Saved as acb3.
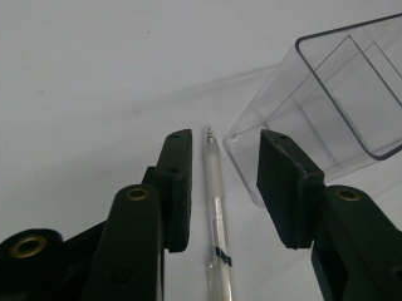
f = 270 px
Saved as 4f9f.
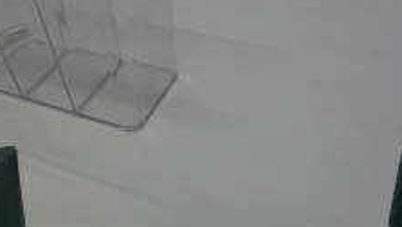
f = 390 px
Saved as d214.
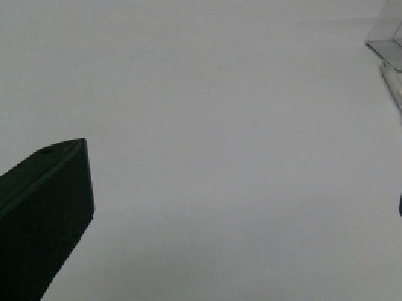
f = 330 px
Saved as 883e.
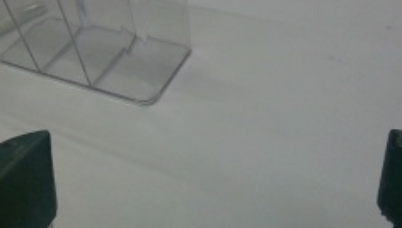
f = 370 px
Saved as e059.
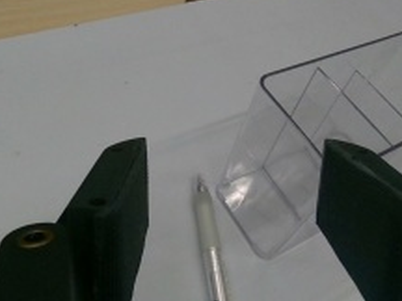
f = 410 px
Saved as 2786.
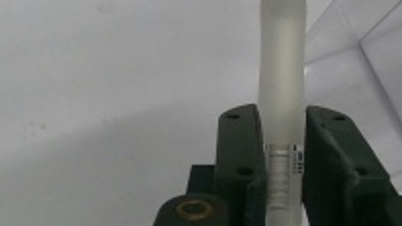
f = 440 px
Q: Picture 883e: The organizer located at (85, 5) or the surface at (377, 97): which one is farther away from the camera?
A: surface at (377, 97)
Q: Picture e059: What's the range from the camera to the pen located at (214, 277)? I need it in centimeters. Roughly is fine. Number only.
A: 23
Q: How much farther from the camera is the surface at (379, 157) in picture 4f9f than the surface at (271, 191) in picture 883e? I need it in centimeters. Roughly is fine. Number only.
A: 3
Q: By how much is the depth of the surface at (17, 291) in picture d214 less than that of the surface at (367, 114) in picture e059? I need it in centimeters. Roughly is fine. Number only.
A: 20
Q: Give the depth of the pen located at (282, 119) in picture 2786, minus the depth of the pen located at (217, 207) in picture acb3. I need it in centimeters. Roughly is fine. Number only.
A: -8
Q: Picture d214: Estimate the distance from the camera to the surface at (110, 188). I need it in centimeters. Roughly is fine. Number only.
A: 21
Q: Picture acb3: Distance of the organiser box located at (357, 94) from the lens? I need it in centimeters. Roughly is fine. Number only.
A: 21
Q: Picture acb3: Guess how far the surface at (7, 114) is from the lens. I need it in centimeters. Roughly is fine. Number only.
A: 18
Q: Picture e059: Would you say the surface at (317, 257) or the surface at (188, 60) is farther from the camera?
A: surface at (188, 60)
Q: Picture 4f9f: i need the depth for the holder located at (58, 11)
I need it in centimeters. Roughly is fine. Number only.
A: 18
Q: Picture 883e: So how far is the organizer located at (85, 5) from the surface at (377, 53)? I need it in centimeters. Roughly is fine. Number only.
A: 17
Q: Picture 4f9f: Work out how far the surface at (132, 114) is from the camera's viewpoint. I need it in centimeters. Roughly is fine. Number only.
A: 22
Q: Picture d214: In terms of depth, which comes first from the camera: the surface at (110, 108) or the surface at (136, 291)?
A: surface at (136, 291)
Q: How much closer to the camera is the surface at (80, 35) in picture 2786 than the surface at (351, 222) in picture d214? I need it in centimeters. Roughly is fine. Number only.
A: 5
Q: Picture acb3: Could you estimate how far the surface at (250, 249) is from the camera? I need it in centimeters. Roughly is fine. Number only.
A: 18
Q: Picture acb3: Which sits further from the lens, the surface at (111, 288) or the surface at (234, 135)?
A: surface at (234, 135)
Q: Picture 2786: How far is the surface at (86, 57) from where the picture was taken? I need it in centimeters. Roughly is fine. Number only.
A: 16
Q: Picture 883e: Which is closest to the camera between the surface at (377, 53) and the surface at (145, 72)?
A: surface at (145, 72)
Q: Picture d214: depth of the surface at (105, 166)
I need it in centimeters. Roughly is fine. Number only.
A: 22
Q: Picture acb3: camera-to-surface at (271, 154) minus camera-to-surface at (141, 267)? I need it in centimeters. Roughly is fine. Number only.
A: 4
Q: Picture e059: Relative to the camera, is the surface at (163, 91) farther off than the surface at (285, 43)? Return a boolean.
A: false
